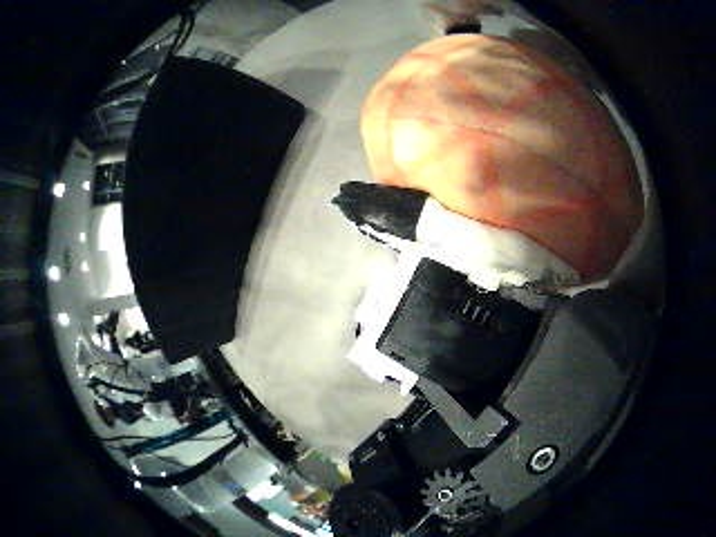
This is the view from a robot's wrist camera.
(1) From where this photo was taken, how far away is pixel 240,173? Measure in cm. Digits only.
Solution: 11.7
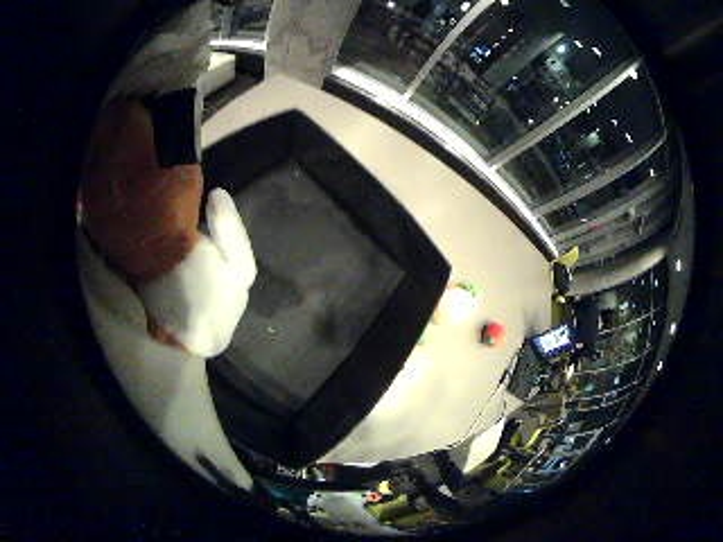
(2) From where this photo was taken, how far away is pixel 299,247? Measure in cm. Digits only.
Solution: 28.4
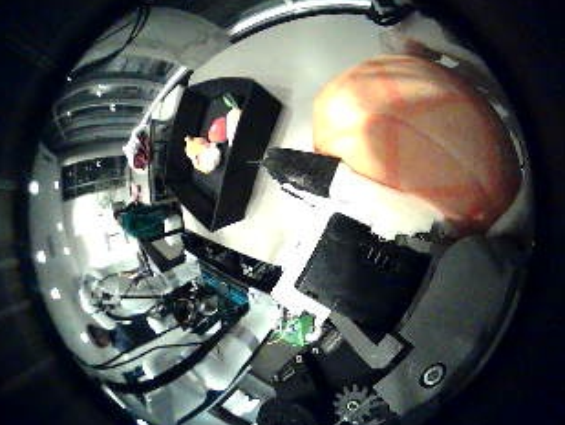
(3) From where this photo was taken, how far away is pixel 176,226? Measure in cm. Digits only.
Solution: 186.0
